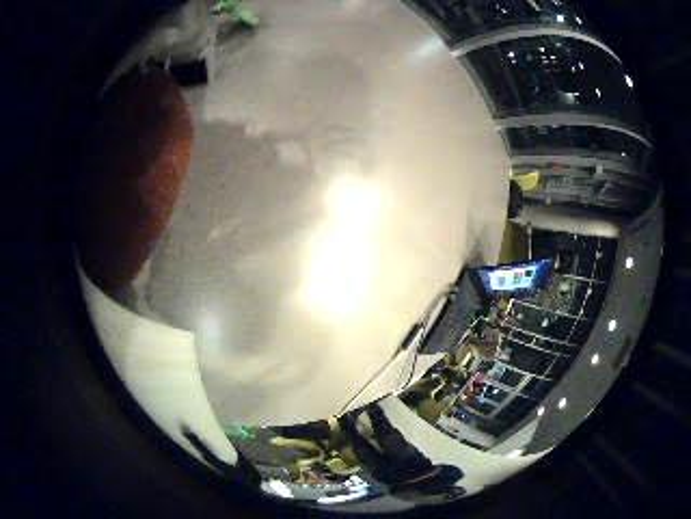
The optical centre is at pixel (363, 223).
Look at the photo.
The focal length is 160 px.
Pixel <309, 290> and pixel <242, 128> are 0.168 m apart.
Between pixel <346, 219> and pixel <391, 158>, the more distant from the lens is pixel <391, 158>.
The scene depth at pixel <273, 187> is 0.128 m.
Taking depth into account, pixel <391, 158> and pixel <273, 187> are 0.144 m apart.
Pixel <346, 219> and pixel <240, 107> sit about 0.152 m from each other.
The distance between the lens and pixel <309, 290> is 0.157 m.
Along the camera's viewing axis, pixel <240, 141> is 0.106 m out.
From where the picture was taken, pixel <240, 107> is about 0.099 m away.
